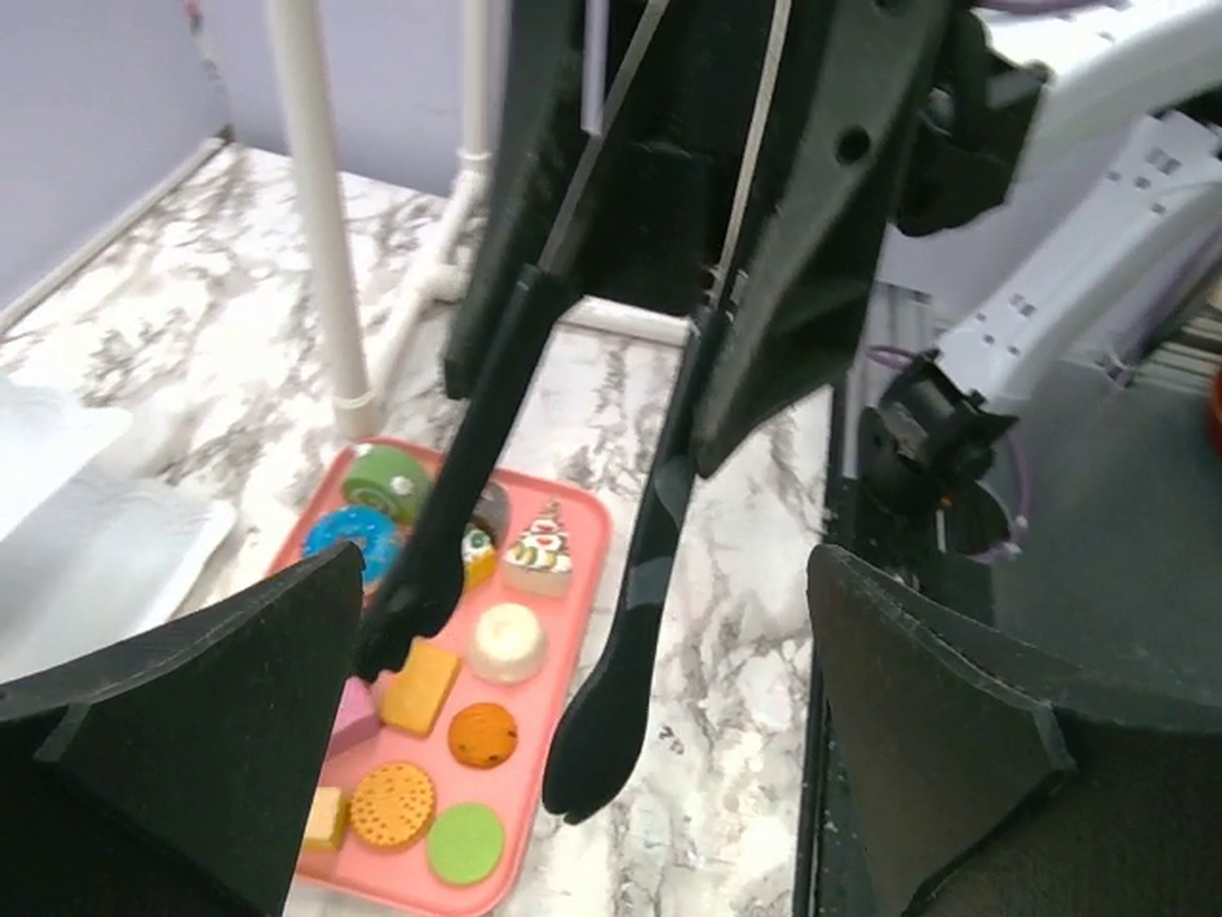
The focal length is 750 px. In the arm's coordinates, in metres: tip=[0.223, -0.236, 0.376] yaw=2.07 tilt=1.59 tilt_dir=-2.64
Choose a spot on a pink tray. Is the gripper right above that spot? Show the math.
Pink tray: pixel (396, 879)
Spot straight below the gripper: (535, 916)
Error right in the image: about -0.080 m
Error up in the image: about 0.015 m
Image right, in the arm's axes = (cos(yaw), sin(yaw)) = (cos(2.07), sin(2.07)) = (-0.479, 0.878)
Image up, in the arm's axes = (-sin(yaw), cos(yaw)) = (-0.878, -0.479)
Move = error right * image right + error up * image up = -0.080 * (-0.479, 0.878) + 0.015 * (-0.878, -0.479) = (0.025, -0.077) m
Goal = tip + move = (0.223, -0.236) + (0.025, -0.077) = (0.248, -0.313) m
Distance to move = sqrt(0.025^2 + (-0.077)^2) = 0.081 m
Lined up (within 0.02 m)? 0.081 >= 0.02, so no
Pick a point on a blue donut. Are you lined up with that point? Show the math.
Blue donut: pixel (371, 530)
Spot straight below the gripper: (535, 916)
Error right in the image: about -0.132 m
Error up in the image: about 0.226 m
Image right, in the arm's axes = (cos(yaw), sin(yaw)) = (cos(2.07), sin(2.07)) = (-0.479, 0.878)
Image up, in the arm's axes = (-sin(yaw), cos(yaw)) = (-0.878, -0.479)
Move = error right * image right + error up * image up = -0.132 * (-0.479, 0.878) + 0.226 * (-0.878, -0.479) = (-0.135, -0.224) m
Goal = tip + move = (0.223, -0.236) + (-0.135, -0.224) = (0.088, -0.460) m
Distance to move = sqrt((-0.135)^2 + (-0.224)^2) = 0.262 m
Lined up (within 0.02 m)? 0.262 >= 0.02, so no
